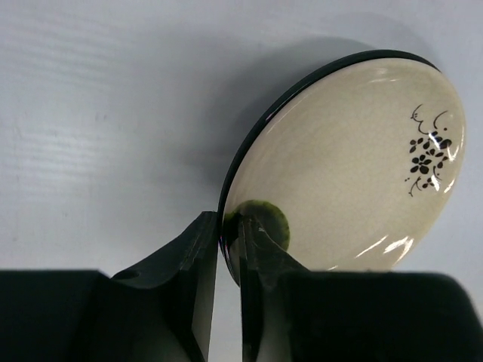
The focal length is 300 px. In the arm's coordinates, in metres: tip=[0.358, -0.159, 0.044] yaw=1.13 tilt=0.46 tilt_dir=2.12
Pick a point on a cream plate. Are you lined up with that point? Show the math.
Cream plate: at (346, 173)
Where the gripper would land: (227, 219)
Error right in the picture ≈ 0.072 m
Error up in the picture ≈ 0.011 m
Picture right, in the arm's axes = (cos(yaw), sin(yaw)) = (cos(1.13), sin(1.13)) = (0.427, 0.904)
Picture up, in the arm's axes = (-sin(yaw), cos(yaw)) = (-0.904, 0.427)
Move = error right * picture right + error up * picture up = 0.072 * (0.427, 0.904) + 0.011 * (-0.904, 0.427) = (0.021, 0.070) m
Goal = tip + move = (0.358, -0.159) + (0.021, 0.070) = (0.379, -0.089) m
Distance to move = sqrt(0.021^2 + 0.070^2) = 0.073 m
Lined up (within 0.02 m)? 0.073 >= 0.02, so no
